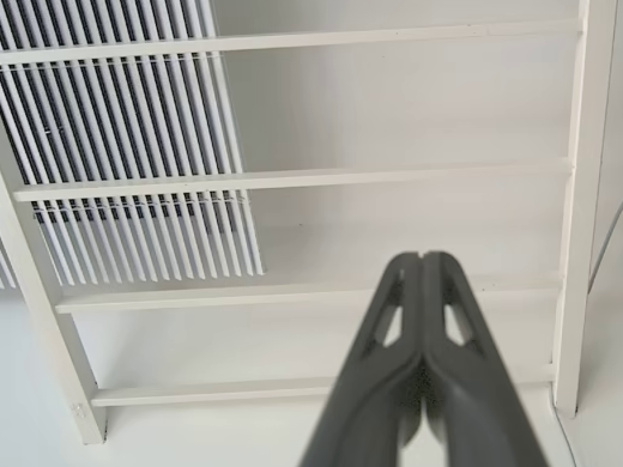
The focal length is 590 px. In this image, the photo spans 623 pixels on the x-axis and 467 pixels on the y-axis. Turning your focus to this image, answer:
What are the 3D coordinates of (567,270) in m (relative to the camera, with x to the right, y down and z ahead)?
(0.397, 0.057, 0.863)

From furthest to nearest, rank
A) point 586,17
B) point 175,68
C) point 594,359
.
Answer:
point 594,359 → point 175,68 → point 586,17

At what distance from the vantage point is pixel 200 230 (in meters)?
0.98

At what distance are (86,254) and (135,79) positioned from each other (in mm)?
317

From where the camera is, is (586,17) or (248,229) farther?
(248,229)

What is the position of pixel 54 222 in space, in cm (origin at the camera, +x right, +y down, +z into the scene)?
(-39.6, -1.8, 99.2)

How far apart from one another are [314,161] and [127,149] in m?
0.34

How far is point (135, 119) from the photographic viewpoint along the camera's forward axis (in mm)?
890

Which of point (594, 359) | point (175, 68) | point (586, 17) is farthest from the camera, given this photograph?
point (594, 359)

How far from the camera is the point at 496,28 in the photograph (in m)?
0.73

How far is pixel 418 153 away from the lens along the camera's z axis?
1068 millimetres

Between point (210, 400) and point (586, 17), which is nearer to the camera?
point (586, 17)

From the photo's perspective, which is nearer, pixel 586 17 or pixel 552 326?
pixel 586 17

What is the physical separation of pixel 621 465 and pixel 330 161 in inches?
29.44

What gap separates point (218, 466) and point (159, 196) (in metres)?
0.47

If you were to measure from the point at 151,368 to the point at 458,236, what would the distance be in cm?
60.9

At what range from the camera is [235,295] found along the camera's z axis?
0.94 metres

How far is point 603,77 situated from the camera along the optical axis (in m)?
0.72

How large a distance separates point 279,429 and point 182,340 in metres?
0.24

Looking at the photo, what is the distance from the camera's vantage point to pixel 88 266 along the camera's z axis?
3.369 feet

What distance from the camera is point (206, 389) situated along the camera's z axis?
3.401ft

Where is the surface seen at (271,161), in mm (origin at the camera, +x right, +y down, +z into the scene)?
(-69, -135, 1115)

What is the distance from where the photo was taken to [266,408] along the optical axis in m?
1.06
